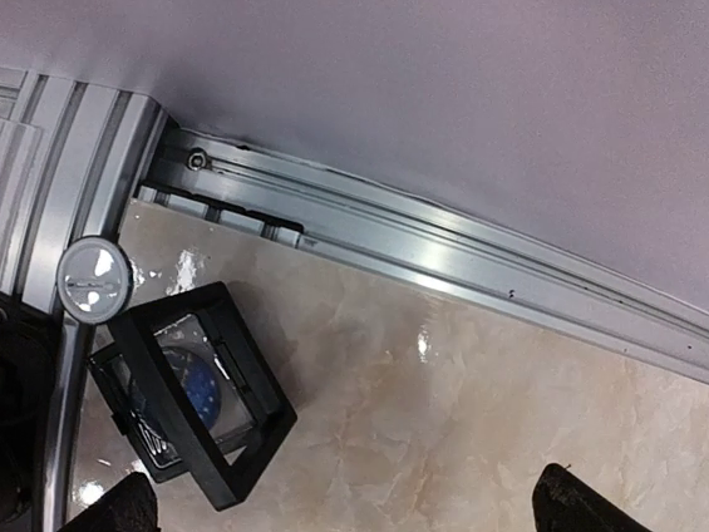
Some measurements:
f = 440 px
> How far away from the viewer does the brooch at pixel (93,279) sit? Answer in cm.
Estimated at 19 cm.
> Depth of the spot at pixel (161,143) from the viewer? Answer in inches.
9 in, roughly.
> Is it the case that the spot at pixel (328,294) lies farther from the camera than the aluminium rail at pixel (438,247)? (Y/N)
N
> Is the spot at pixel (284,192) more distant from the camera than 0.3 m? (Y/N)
N
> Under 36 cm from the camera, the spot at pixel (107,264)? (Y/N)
Y
